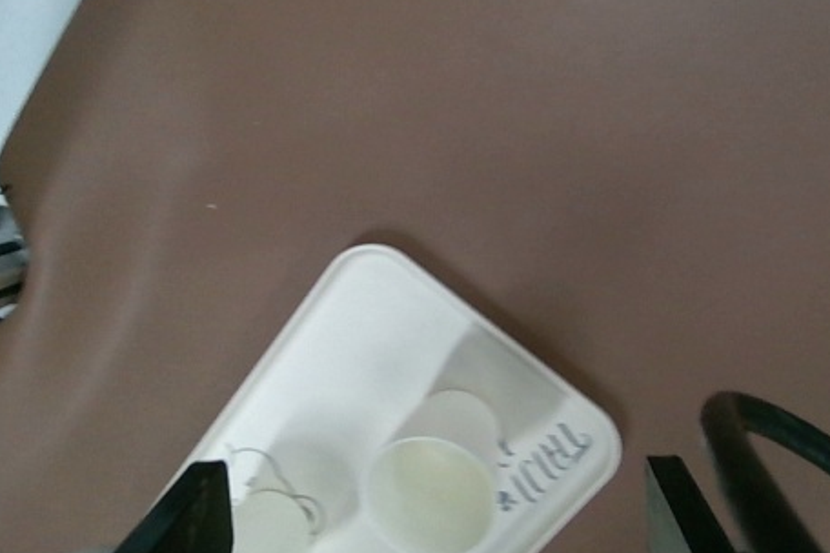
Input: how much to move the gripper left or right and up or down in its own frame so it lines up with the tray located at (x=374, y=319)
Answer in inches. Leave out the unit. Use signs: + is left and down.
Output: (2.2, 1.7)
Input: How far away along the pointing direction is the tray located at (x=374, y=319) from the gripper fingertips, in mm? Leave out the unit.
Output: 289
